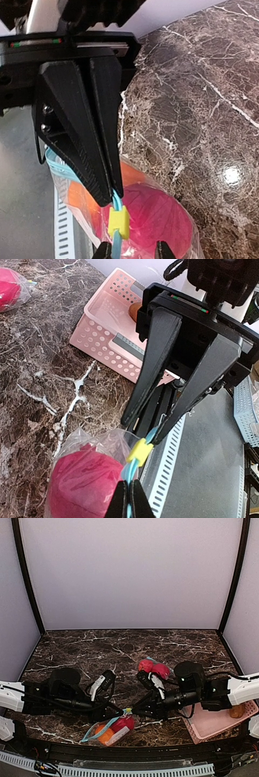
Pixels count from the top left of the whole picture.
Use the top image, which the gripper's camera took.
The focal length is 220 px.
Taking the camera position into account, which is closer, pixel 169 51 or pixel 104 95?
pixel 104 95

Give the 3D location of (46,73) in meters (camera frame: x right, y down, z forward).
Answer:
(-0.041, -0.028, 0.105)

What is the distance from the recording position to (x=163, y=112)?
0.365 m

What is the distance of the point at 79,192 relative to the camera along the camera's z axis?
0.178m

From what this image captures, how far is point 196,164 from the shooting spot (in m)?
0.278

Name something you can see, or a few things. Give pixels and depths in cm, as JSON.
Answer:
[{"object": "yellow slider", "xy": [120, 223], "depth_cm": 9.4}, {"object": "red fruit", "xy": [155, 226], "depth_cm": 13.5}]

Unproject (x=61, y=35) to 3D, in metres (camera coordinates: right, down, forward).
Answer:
(-0.041, -0.057, 0.122)

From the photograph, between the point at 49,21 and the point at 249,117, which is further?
the point at 249,117

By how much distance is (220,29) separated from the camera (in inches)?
17.54

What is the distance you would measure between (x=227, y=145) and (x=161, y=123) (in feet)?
0.373

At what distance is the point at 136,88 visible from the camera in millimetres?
439

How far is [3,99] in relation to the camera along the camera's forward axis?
0.413 ft

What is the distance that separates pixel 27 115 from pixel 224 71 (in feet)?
1.738

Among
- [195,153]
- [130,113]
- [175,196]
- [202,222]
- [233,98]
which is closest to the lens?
[202,222]

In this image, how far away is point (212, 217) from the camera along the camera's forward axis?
22.7 centimetres

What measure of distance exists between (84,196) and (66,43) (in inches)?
4.62

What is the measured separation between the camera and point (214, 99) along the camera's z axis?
33.2cm

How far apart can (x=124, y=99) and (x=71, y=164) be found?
314 mm
